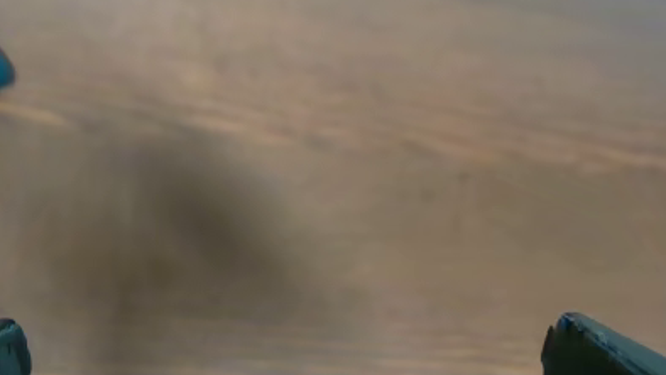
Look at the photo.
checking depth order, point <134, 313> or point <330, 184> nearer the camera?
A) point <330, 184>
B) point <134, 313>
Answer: B
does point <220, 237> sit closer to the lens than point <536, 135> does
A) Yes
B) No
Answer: A
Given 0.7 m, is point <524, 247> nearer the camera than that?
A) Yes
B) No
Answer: A
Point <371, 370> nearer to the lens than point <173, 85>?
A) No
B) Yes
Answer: B
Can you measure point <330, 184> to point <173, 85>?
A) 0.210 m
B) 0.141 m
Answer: B
